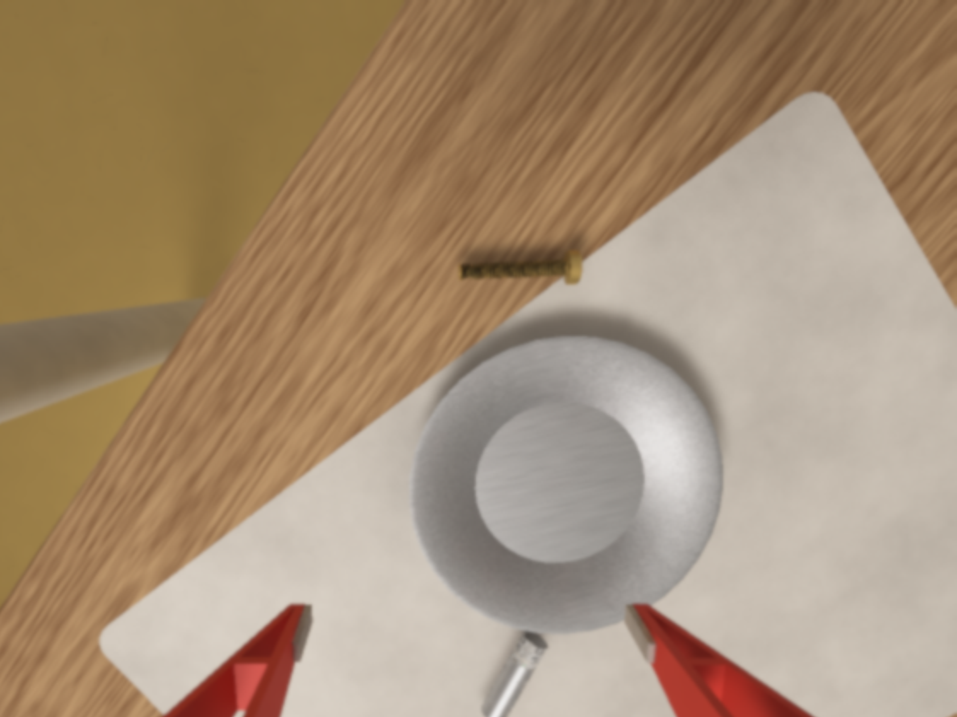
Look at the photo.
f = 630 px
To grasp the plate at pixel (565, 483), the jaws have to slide right.
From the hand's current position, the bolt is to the right.
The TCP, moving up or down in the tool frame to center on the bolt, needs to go 79 millimetres up.
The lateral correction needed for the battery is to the right.
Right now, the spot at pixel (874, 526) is 280 millimetres from the gripper tips.
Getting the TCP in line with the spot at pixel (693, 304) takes 116 millimetres right and 62 millimetres up.
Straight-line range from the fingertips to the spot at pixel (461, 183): 202 millimetres.
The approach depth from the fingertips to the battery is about 150 millimetres.
